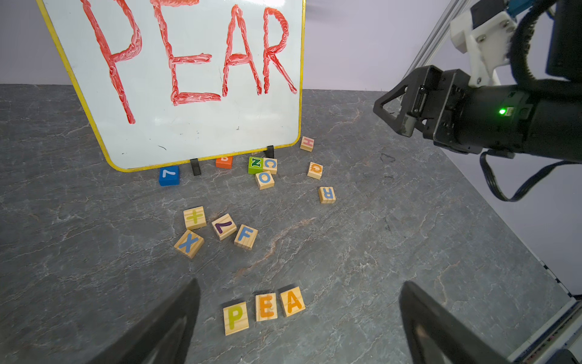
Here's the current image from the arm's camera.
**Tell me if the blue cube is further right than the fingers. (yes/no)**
No.

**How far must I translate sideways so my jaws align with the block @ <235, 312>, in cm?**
8 cm to the left.

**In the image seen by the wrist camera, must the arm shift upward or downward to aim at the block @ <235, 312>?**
Down.

